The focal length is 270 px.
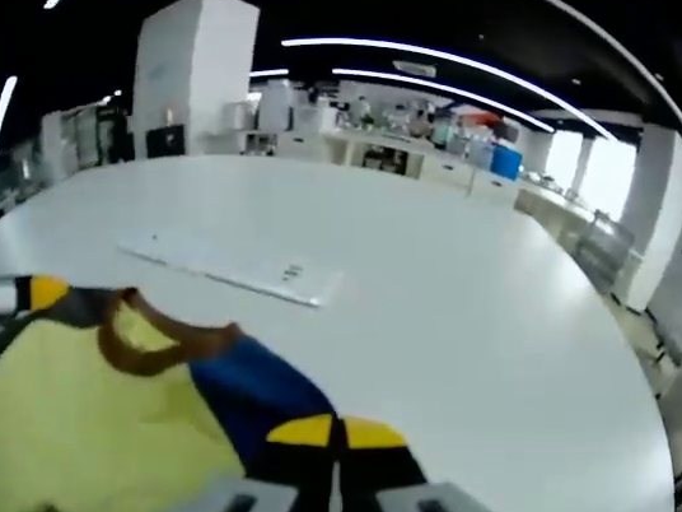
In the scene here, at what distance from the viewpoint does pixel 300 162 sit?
2.351 feet

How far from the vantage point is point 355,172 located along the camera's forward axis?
0.658 meters

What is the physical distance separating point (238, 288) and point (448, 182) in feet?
6.579

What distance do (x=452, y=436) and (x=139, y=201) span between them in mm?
571

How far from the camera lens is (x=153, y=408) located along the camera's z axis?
0.108m

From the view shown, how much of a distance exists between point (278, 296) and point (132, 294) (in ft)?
0.449

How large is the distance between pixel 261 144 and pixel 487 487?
3463mm

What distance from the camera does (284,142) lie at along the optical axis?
81.43 inches

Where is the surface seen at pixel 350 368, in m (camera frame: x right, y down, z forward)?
(0.006, 0.072, 0.160)

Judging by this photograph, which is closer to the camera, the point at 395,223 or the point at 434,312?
the point at 434,312

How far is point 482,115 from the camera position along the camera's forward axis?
432.0 centimetres

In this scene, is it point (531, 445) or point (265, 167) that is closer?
point (531, 445)

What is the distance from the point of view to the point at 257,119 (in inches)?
85.17

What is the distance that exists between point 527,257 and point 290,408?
1.411ft

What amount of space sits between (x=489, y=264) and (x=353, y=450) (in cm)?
31.8

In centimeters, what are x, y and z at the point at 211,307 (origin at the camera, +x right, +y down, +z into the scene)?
(-10.3, 3.9, 19.3)

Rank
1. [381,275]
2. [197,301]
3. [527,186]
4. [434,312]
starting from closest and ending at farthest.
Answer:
1. [197,301]
2. [434,312]
3. [381,275]
4. [527,186]

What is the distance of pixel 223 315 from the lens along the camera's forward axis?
0.614ft

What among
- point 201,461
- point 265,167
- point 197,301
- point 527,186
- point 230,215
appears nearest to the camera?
point 201,461

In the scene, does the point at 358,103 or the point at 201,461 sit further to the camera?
the point at 358,103

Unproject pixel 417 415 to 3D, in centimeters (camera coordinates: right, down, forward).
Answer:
(4.7, 9.3, 13.3)

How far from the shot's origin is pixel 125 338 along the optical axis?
14.1cm

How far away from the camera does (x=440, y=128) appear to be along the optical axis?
4.534 m
